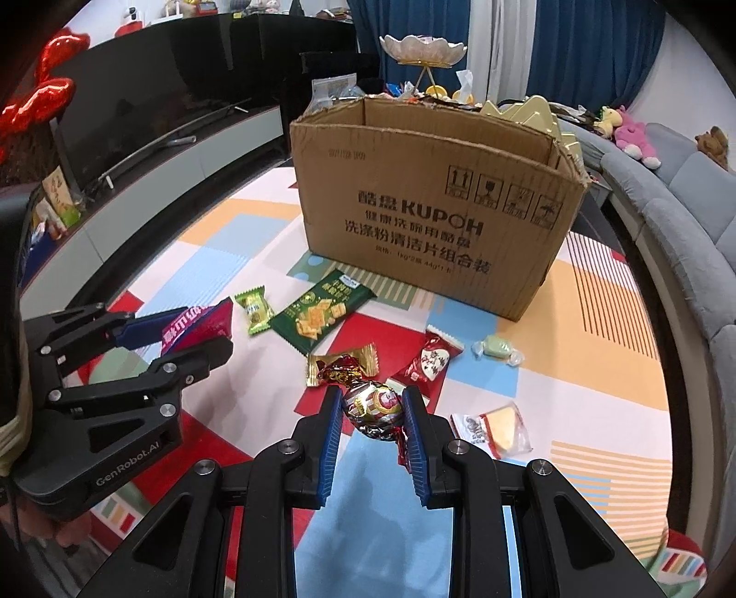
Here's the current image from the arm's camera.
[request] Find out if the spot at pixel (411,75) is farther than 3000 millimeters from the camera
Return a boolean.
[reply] false
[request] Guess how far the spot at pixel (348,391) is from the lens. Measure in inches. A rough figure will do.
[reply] approximately 4 inches
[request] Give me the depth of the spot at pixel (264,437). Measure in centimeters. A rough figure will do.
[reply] approximately 18 centimeters
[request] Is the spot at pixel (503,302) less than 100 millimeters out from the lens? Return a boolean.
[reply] false
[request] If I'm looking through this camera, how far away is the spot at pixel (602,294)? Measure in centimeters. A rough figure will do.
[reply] approximately 27 centimeters
